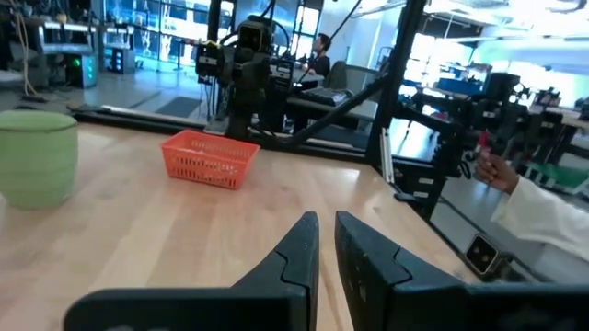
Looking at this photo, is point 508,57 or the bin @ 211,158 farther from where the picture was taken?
point 508,57
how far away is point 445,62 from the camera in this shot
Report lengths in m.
3.999 m
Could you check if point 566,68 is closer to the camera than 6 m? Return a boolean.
true
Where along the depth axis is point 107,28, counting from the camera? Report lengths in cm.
419.8 cm
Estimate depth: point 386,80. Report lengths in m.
0.744 m
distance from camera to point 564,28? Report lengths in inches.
148.4 in
